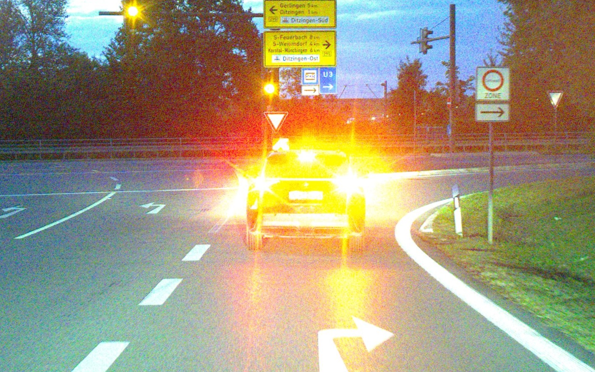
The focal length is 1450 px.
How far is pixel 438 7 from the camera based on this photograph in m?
25.6

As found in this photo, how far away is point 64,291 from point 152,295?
1322 mm

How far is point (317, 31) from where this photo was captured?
163ft

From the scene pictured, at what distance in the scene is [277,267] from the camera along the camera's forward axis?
20.2 m

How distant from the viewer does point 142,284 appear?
17706 millimetres

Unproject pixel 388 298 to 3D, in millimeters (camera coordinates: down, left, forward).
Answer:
(1254, -1024, 16274)

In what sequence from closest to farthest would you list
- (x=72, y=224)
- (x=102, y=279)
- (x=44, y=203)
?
1. (x=102, y=279)
2. (x=72, y=224)
3. (x=44, y=203)

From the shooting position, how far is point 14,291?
17264 mm

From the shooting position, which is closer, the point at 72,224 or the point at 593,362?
the point at 593,362

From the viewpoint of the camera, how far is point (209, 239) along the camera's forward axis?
1005 inches

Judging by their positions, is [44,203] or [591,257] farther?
[44,203]

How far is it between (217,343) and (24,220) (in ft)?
69.2

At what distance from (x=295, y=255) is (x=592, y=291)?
506 cm

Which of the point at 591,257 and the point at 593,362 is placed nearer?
the point at 593,362

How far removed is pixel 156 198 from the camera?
4074cm

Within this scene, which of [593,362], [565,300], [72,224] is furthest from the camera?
[72,224]

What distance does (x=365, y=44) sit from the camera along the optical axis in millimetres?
49928

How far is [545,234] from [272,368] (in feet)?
63.8

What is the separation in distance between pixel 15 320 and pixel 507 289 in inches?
252

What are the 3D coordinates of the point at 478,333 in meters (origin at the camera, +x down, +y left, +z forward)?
(1.33, -1.64, 13.15)

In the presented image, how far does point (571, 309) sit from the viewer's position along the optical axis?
15.4 metres

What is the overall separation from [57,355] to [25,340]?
51.0 inches

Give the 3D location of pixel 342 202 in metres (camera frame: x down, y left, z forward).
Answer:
(0.25, -0.67, 21.55)
